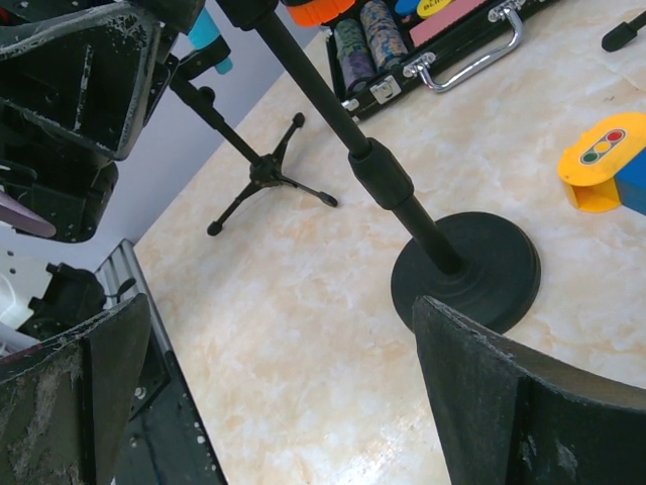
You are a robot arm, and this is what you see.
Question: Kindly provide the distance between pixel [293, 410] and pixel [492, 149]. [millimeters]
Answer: Estimated: 285 millimeters.

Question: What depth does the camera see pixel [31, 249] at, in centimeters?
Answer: Somewhere near 71.8 centimeters.

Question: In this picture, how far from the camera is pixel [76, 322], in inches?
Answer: Looks like 18.1 inches.

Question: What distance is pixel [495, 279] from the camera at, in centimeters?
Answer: Somewhere near 30.8 centimeters.

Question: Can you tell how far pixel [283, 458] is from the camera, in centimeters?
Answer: Maybe 34.6 centimeters.

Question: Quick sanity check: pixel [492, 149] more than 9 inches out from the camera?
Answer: yes

